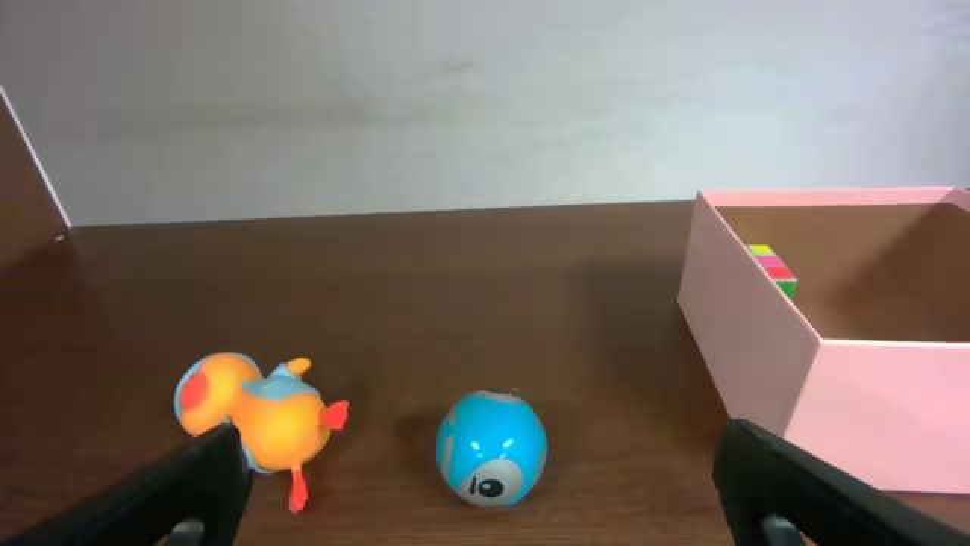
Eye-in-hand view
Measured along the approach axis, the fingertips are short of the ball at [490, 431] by 11.4 centimeters.
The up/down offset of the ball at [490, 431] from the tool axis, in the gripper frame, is 10.5 centimeters down.
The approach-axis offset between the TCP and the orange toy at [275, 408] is 14.1 centimeters.
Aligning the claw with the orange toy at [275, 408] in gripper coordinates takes 11.8 centimeters left and 11.5 centimeters down.
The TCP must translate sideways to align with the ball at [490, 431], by 0.2 centimeters right.
